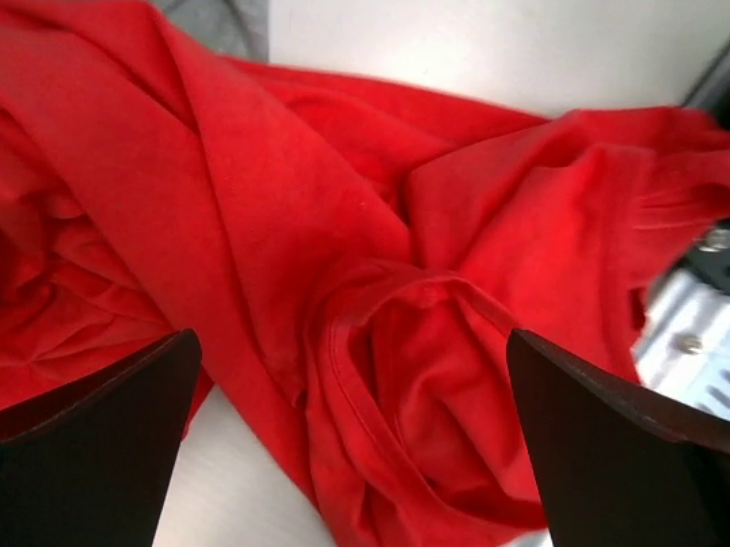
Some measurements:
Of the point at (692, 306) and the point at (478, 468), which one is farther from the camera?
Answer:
the point at (692, 306)
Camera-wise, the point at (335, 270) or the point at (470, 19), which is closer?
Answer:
the point at (335, 270)
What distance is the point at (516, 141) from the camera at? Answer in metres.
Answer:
0.235 metres
